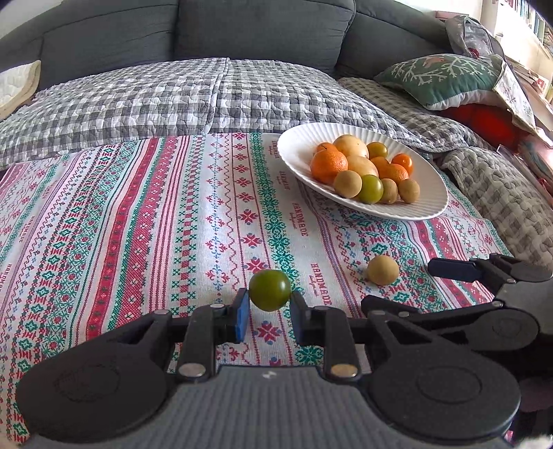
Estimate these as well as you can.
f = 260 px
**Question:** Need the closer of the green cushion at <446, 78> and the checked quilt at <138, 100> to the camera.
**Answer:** checked quilt

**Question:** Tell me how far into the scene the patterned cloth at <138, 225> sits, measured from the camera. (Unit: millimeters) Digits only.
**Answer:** 214

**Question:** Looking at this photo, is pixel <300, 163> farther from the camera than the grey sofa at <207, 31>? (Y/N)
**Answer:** N

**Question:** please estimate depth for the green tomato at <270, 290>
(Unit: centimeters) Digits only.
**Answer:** 14.7

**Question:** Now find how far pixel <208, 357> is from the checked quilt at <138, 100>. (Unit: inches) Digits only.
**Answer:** 15.7

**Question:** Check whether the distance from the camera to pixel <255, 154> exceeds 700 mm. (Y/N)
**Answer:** N

